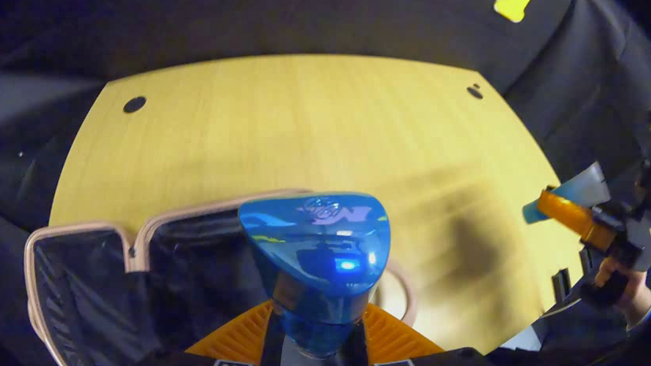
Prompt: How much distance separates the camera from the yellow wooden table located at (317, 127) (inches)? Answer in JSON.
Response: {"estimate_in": 16.4}

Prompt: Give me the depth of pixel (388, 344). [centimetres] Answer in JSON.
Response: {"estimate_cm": 7.9}

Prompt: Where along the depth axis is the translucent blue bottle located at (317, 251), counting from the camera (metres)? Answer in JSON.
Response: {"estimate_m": 0.063}

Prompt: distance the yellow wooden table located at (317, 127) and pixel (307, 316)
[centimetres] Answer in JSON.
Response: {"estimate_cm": 37.4}

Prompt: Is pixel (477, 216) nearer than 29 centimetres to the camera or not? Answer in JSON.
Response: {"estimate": false}

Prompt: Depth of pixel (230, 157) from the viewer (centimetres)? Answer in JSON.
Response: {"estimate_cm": 36.0}

